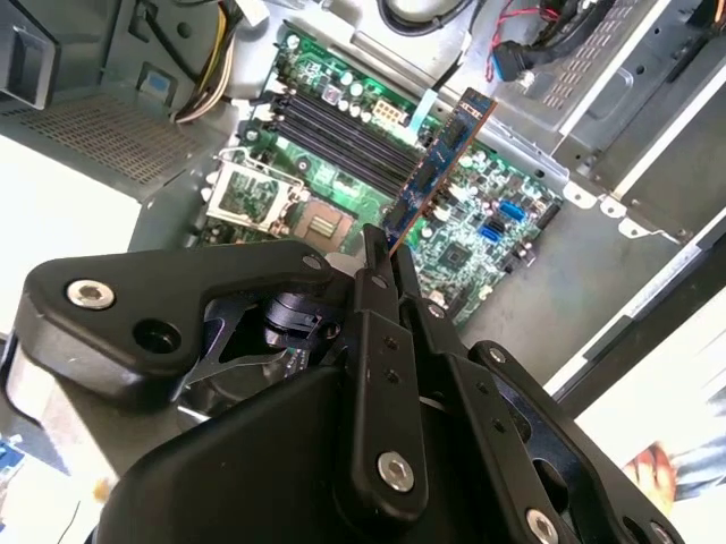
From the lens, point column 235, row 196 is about 359 millimeters away.
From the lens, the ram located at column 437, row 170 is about 157 millimeters away.
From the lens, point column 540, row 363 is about 303 millimeters away.
